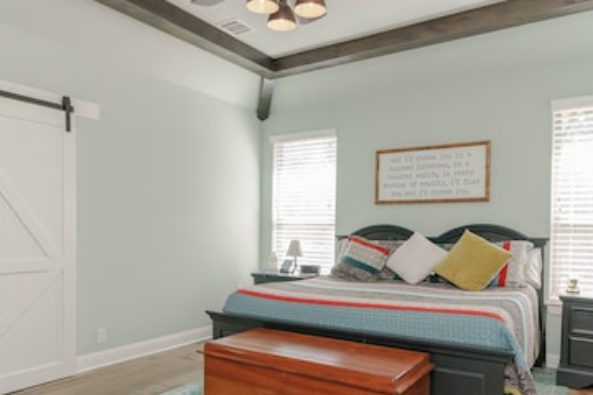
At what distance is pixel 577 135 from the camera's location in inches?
175

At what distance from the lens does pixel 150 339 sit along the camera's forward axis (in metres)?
4.55

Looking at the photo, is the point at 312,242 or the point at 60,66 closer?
the point at 60,66

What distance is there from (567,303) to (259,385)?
268 centimetres

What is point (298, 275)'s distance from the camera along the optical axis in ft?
17.5

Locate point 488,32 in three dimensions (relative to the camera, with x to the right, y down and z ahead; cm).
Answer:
(158, -136, 422)

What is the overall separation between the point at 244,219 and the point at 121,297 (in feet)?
6.50

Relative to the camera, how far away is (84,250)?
4024mm

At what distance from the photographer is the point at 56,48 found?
12.5ft

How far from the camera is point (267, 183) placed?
6146mm

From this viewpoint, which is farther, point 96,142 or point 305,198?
point 305,198

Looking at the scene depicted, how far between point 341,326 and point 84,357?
240 cm

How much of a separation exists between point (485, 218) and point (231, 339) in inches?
116

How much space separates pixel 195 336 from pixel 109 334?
1117mm

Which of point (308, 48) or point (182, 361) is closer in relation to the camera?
point (182, 361)

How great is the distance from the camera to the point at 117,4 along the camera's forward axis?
11.9ft

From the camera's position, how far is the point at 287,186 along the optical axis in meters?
6.05

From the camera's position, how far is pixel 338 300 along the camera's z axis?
10.2ft

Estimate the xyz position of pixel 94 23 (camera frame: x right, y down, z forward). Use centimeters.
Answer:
(-163, -139, 387)

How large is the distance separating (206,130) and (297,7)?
2836 mm

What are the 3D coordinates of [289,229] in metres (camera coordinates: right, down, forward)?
(-0.11, 0.42, 6.00)

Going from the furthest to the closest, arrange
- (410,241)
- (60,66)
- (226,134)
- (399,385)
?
(226,134) → (410,241) → (60,66) → (399,385)

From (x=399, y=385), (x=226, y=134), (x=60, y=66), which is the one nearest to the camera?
(x=399, y=385)
